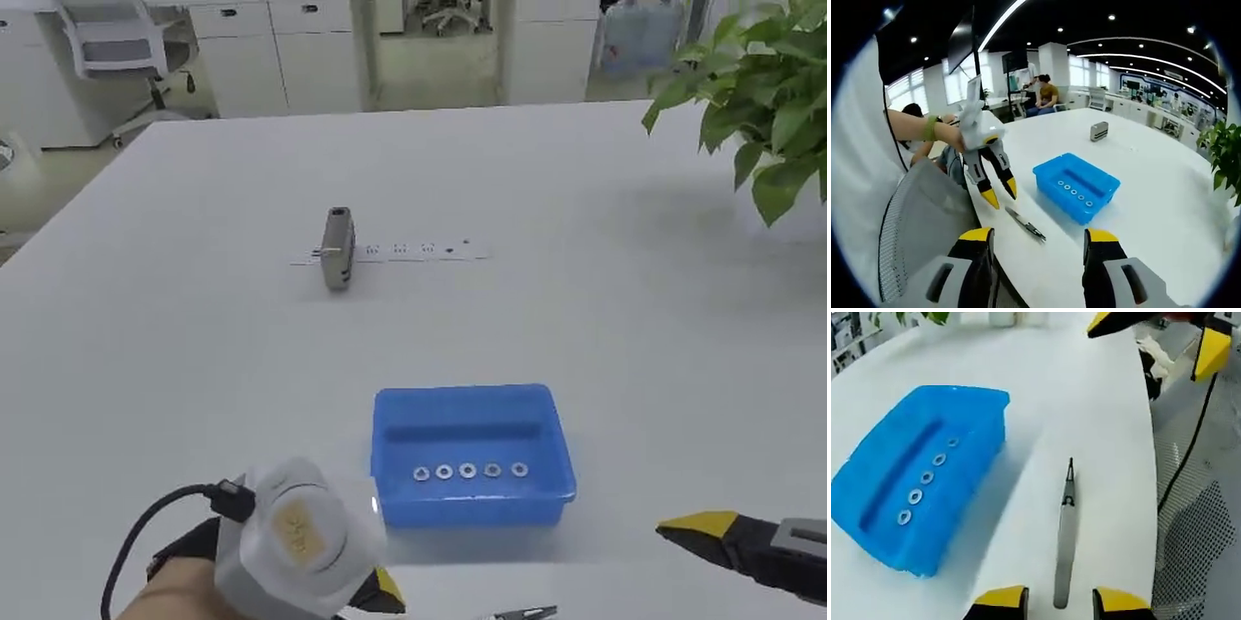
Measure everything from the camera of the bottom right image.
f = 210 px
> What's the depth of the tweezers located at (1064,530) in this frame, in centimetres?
Close to 15.6 cm.
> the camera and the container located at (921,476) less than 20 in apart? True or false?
true
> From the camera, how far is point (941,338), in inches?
About 21.1 in.
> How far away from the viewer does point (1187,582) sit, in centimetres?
Depth: 13.1 cm.
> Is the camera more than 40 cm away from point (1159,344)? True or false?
true
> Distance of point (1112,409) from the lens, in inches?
10.5 in, roughly.
